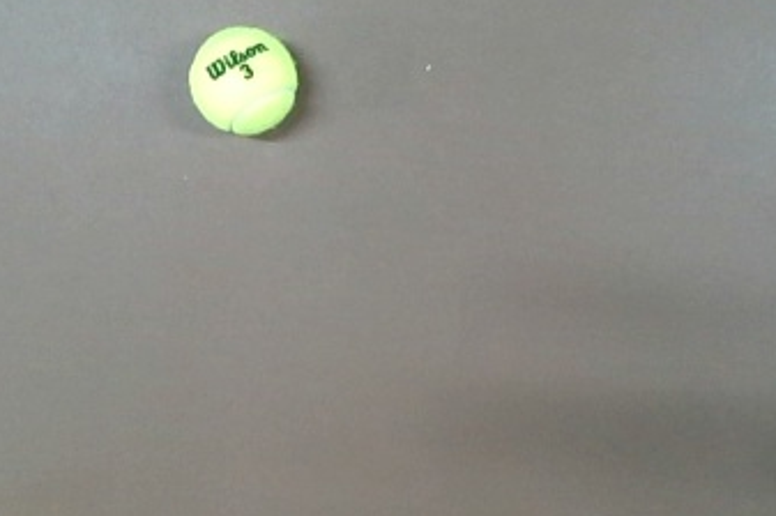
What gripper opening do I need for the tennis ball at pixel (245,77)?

0.067 metres

